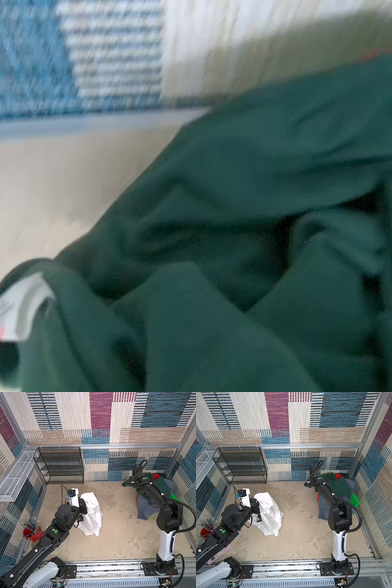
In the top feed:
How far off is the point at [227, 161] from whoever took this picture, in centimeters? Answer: Approximately 20.0 cm
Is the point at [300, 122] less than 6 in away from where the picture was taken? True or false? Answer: False
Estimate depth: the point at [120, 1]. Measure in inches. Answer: Approximately 10.6 in
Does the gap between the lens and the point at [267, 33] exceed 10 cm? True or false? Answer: True
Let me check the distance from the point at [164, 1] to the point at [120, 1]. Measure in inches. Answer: Approximately 1.1 in
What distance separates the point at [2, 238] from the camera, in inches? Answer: Approximately 11.6 in
